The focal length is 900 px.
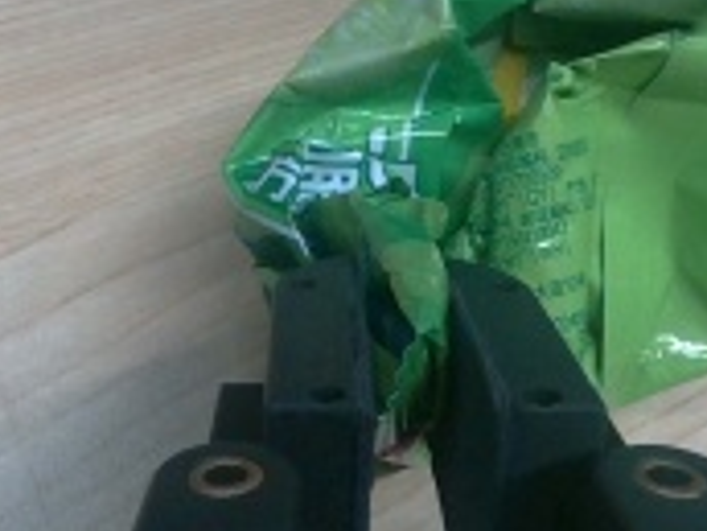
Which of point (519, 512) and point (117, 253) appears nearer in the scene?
point (519, 512)

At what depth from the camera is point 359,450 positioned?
0.078 meters

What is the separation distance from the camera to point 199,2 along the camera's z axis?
0.188 m

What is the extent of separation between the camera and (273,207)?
4.31 inches

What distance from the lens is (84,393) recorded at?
0.139m

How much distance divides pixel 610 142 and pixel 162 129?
0.087 m

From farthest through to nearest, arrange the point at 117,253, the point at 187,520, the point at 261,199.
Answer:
the point at 117,253, the point at 261,199, the point at 187,520

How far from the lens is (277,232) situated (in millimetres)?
111

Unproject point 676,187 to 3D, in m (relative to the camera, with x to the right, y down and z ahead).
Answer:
(0.042, -0.010, 0.120)

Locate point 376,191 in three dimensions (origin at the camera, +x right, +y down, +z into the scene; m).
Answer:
(0.003, -0.009, 0.112)

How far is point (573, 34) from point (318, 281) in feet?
0.193

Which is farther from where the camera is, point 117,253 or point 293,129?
point 117,253

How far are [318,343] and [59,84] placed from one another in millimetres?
107

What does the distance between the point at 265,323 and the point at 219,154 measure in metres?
0.036

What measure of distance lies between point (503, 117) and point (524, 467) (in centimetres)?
5.8

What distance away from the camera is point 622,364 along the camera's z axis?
12.2 centimetres

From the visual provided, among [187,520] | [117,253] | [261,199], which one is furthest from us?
[117,253]

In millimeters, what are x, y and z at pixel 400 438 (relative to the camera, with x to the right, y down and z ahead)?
(5, 19, 99)

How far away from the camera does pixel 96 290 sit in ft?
0.489

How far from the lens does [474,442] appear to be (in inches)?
3.35

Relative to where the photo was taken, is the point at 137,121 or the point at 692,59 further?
the point at 137,121

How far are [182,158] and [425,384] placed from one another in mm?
86

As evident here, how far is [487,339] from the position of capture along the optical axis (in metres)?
0.088
